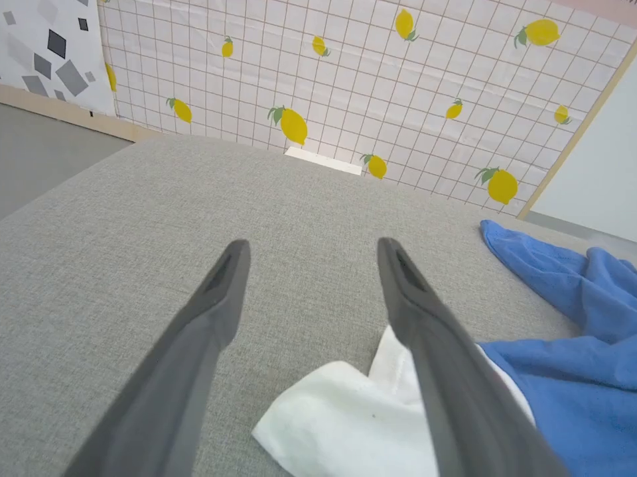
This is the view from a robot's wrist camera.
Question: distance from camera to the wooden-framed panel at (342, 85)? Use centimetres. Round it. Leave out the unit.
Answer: 80

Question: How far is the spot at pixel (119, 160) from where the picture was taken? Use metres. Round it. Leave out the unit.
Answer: 0.34

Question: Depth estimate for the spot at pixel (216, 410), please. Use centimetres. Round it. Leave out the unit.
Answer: 16

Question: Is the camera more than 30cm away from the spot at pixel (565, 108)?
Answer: yep

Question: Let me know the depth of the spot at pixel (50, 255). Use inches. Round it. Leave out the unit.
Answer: 9

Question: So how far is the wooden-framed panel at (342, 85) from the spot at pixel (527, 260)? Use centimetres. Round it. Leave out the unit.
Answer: 65

